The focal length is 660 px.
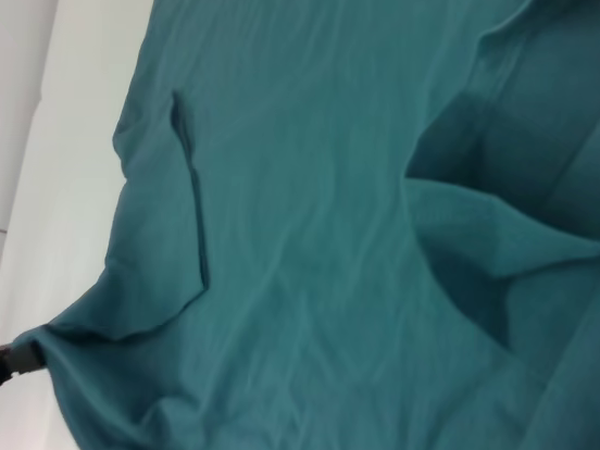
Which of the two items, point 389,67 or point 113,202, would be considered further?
point 113,202

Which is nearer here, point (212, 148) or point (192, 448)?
point (192, 448)

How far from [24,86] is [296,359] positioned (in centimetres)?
74.8

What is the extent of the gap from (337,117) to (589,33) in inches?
5.71

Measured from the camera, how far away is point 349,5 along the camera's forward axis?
0.377 meters

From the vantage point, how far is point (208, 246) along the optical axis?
0.437 m

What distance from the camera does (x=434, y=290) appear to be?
0.910 feet

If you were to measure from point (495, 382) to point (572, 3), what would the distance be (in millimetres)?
147

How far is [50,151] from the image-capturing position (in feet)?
2.631

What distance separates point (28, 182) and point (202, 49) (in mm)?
429

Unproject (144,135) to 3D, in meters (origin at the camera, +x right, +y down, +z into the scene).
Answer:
(-0.130, -0.075, 0.559)

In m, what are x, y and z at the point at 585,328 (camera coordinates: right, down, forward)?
(0.097, 0.035, 0.221)

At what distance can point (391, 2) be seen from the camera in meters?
0.347

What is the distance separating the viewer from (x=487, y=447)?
0.785ft

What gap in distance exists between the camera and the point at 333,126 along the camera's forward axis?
363mm

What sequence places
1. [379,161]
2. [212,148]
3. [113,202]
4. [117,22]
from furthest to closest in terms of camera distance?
1. [117,22]
2. [113,202]
3. [212,148]
4. [379,161]

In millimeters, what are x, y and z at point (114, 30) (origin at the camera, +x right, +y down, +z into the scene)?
(-195, -204, 712)

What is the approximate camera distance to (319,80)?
384 mm

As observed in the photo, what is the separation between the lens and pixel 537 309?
237 mm

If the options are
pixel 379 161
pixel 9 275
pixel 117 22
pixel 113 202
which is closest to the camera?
pixel 379 161

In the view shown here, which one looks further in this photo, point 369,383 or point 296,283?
point 296,283

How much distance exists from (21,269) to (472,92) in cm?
65.0

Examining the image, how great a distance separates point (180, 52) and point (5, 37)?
1.598 feet
